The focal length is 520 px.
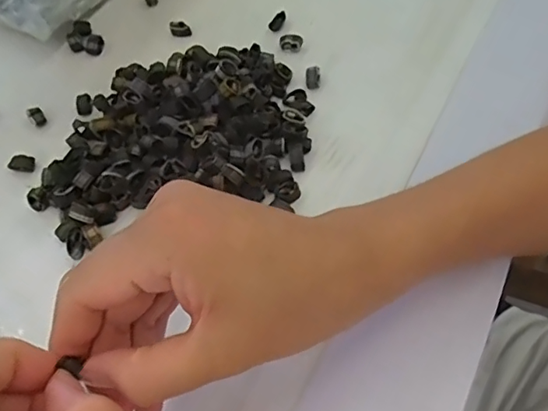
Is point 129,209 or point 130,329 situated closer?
point 130,329

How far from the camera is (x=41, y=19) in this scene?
1.373ft

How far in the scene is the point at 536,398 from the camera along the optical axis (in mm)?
435

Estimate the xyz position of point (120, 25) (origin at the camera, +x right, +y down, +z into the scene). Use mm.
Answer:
(-134, -157, 461)

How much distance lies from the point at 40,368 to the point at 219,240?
0.09 metres

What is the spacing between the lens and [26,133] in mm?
404

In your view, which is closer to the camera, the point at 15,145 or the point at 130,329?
the point at 130,329

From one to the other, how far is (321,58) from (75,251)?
238 millimetres

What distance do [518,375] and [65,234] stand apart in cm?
39.5

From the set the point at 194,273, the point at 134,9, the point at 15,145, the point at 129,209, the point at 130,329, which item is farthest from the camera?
the point at 134,9

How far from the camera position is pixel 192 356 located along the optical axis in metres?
0.21

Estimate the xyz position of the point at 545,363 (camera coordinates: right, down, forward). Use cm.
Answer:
(24.3, 14.2, 45.6)

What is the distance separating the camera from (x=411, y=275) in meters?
0.25

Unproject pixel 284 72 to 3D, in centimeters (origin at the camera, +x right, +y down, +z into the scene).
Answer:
(0.8, -10.5, 41.1)

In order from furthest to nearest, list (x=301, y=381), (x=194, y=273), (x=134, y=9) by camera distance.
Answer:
(x=134, y=9), (x=301, y=381), (x=194, y=273)

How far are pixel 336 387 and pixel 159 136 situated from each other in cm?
20.6

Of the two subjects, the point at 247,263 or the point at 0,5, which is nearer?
the point at 247,263

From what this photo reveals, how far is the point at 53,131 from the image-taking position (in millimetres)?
400

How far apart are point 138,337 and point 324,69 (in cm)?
26.4

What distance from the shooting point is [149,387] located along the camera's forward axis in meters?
0.21

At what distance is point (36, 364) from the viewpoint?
0.698ft

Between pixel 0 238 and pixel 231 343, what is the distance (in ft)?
0.71

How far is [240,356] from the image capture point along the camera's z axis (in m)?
0.21
